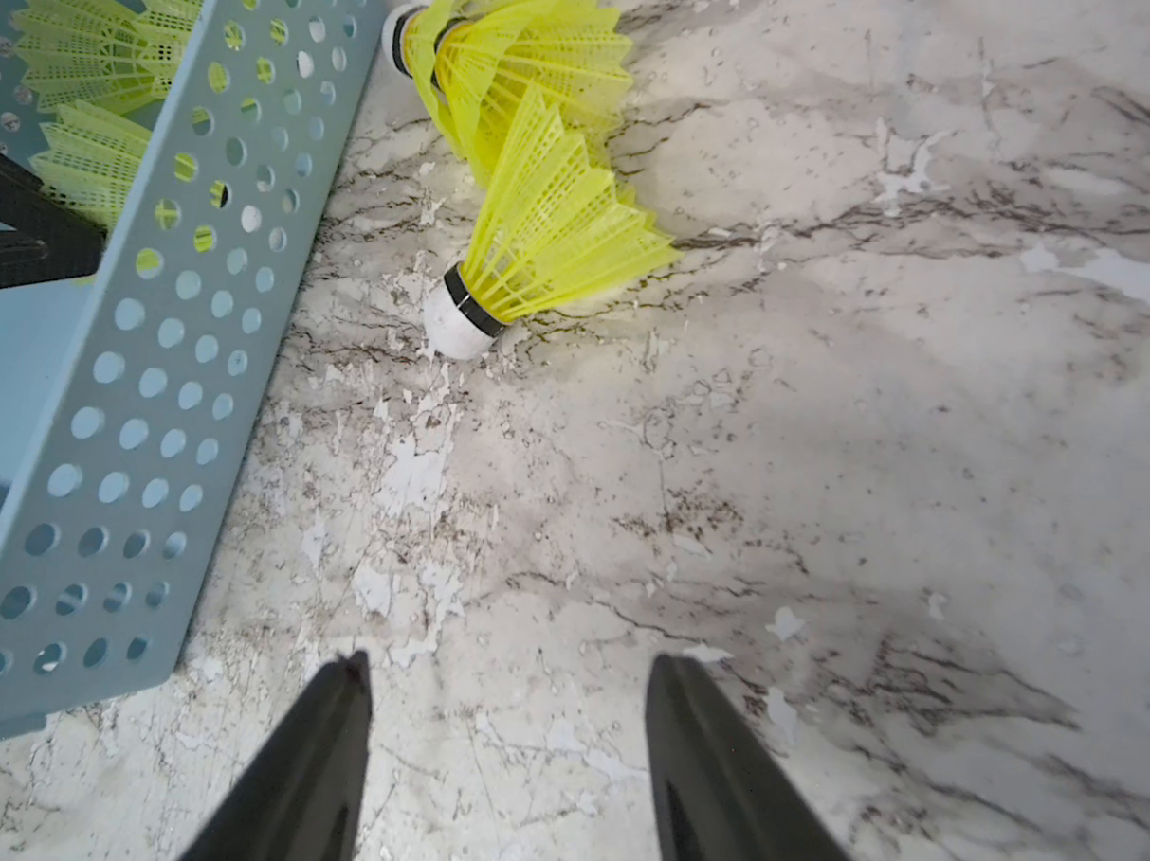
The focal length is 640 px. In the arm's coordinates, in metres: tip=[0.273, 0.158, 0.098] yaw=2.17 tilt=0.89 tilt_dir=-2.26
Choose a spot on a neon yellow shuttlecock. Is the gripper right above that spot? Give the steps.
Neon yellow shuttlecock: at (564, 238)
Where the gripper would land: (601, 662)
Gap right in the picture ≈ 0.004 m
Gap up in the picture ≈ 0.100 m
Picture right, in the arm's axes = (cos(yaw), sin(yaw)) = (cos(2.17), sin(2.17)) = (-0.564, 0.826)
Picture up, in the arm's axes = (-sin(yaw), cos(yaw)) = (-0.826, -0.564)
Move = gap right × picture right + gap up × picture up = 0.004 × (-0.564, 0.826) + 0.100 × (-0.826, -0.564) = (-0.085, -0.053) m
Target = tip + move = (0.273, 0.158) + (-0.085, -0.053) = (0.188, 0.105) m
Distance to move = √((-0.085)² + (-0.053)²) = 0.100 m
Lined up (within 0.02 m)? 0.100 ≥ 0.02, so no
